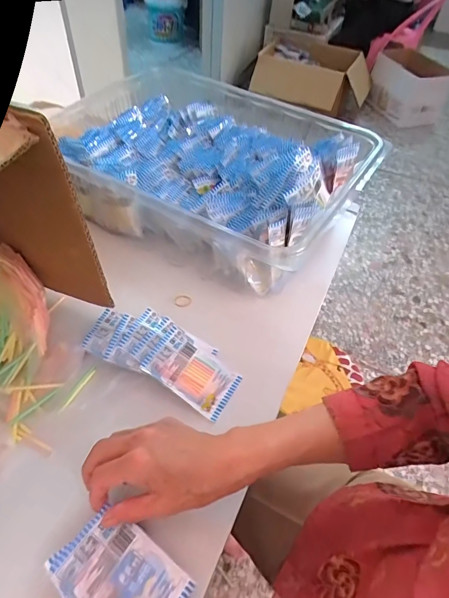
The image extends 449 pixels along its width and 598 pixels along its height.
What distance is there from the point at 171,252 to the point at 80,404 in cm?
25.6

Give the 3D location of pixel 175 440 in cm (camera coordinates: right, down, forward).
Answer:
(-4.2, 12.1, 33.1)

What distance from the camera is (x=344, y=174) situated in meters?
0.567

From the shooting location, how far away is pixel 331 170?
582mm

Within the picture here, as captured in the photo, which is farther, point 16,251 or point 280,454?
point 16,251

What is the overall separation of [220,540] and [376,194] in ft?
6.652

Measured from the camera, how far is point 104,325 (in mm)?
480

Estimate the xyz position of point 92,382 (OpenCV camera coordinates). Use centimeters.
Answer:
(-14.9, 9.4, 43.7)

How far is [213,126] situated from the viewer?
26.58 inches

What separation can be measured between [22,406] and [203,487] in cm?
22.8

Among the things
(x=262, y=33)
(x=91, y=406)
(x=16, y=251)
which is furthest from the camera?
(x=262, y=33)

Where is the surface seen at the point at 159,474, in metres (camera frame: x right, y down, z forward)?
(-0.052, 0.141, 0.311)

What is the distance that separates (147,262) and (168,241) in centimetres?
4.4

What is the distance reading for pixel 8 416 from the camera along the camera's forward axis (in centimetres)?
41.0

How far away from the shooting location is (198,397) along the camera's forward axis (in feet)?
1.419

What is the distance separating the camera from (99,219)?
603 mm

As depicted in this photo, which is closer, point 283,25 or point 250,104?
point 250,104

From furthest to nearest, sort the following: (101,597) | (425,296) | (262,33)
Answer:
1. (262,33)
2. (425,296)
3. (101,597)

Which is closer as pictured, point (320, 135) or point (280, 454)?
point (280, 454)

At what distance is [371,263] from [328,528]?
135.5cm

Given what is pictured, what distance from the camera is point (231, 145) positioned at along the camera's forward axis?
2.054 ft

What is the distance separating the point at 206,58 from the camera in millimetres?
2177

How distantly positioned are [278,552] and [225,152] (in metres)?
0.571
